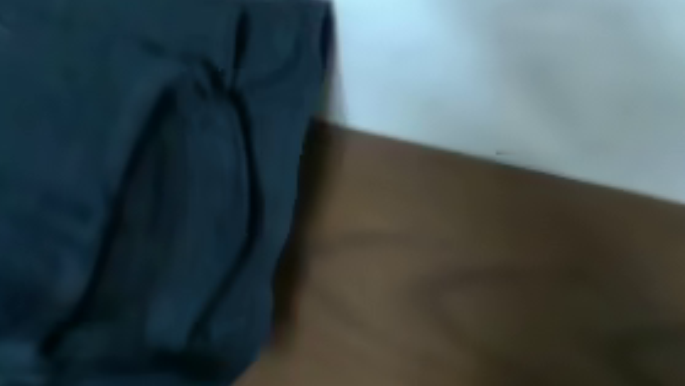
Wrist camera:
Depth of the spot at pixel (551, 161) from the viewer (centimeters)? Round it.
46
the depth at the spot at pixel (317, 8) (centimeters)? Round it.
41
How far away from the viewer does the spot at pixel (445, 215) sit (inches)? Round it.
19
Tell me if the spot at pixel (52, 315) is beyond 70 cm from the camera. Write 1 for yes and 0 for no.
0
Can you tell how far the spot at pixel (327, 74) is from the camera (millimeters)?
460
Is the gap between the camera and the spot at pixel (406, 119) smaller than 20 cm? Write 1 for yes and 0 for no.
0
